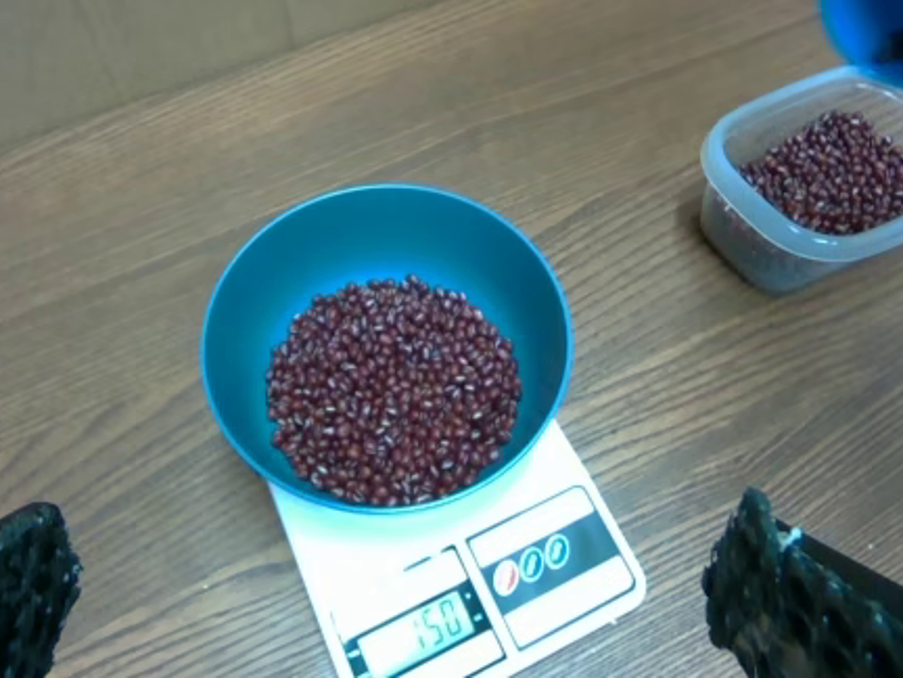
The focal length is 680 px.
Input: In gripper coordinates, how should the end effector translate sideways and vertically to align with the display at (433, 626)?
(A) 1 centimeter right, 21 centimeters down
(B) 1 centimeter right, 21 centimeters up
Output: A
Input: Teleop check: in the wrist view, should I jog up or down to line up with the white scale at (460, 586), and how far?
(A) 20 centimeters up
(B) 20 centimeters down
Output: B
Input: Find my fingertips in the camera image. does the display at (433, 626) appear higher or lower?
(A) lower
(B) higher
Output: A
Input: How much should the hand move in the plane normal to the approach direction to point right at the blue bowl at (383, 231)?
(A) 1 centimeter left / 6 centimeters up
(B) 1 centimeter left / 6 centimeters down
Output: B
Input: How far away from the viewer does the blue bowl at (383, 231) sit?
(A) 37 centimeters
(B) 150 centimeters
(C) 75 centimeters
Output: A
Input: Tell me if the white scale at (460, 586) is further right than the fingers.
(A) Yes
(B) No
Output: A
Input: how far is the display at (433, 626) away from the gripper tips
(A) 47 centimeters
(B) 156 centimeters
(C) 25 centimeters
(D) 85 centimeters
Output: C
